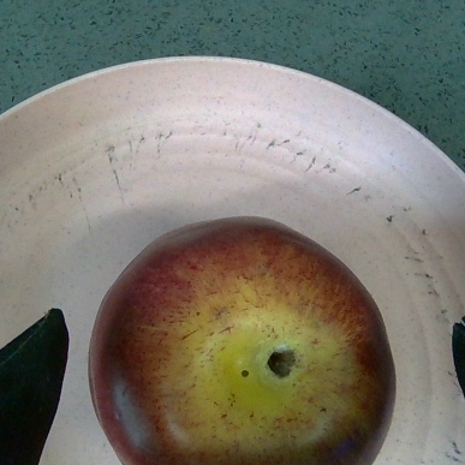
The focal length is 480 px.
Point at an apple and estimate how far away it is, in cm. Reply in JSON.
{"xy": [243, 365], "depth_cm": 9.8}
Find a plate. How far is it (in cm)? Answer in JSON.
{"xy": [129, 153], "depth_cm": 19.8}
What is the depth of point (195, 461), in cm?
9.1
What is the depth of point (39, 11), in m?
0.24
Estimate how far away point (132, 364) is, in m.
0.10
